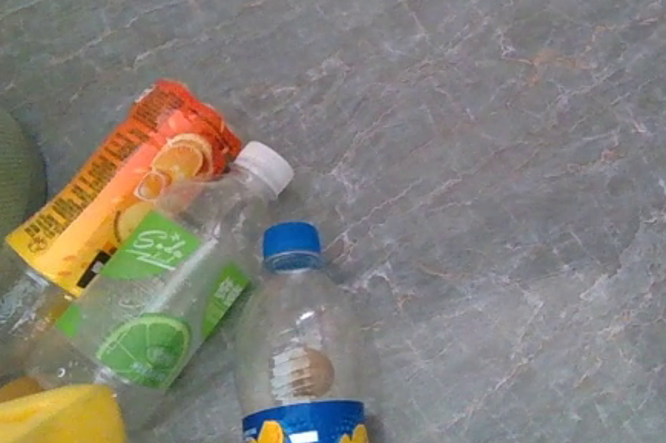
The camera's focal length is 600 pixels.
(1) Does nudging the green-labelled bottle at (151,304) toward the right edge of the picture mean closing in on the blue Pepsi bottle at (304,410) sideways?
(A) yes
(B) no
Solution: A
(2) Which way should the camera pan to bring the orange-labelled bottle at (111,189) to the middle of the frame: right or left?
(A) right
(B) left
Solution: B
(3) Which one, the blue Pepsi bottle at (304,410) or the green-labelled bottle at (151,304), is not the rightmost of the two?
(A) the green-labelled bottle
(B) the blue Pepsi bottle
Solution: A
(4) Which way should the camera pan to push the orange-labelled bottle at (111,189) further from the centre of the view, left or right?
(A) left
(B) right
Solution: B
